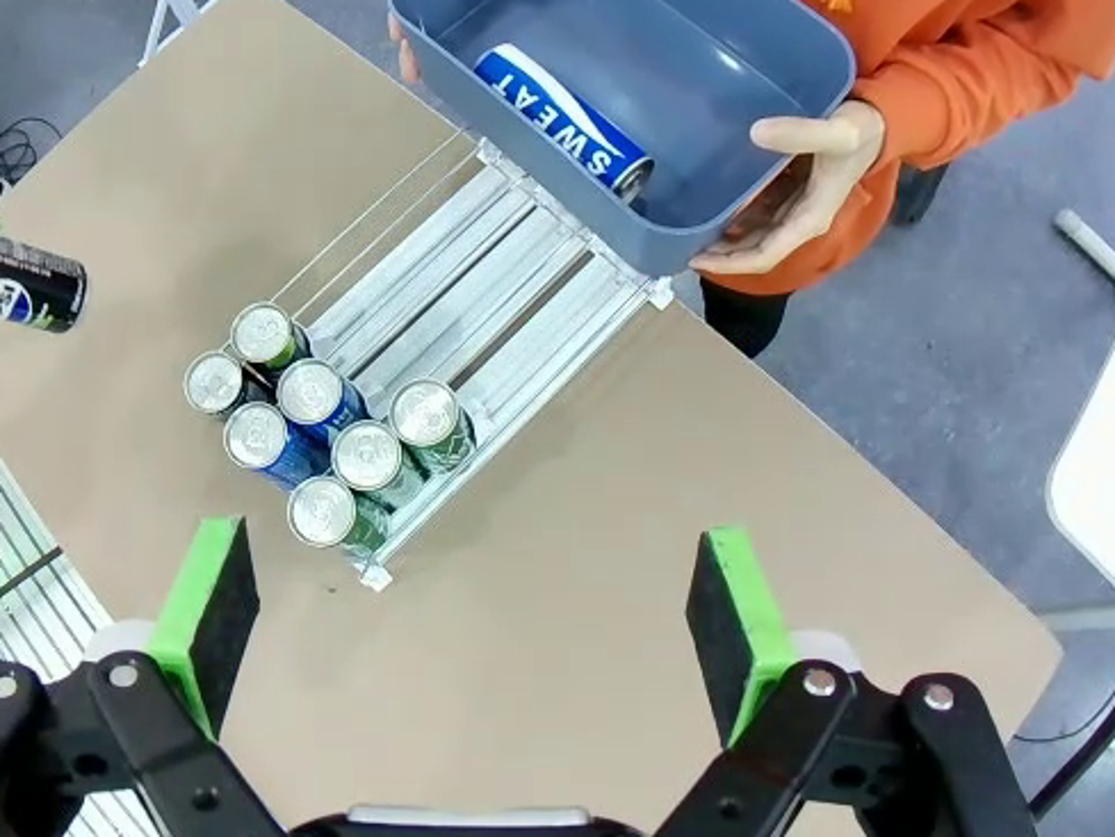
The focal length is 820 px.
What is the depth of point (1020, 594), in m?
1.378
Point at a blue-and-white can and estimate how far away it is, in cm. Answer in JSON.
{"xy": [261, 441], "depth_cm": 60.4}
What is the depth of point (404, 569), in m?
0.697
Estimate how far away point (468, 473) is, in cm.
71.7
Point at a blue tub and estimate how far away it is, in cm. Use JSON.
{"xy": [639, 14], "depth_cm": 60.7}
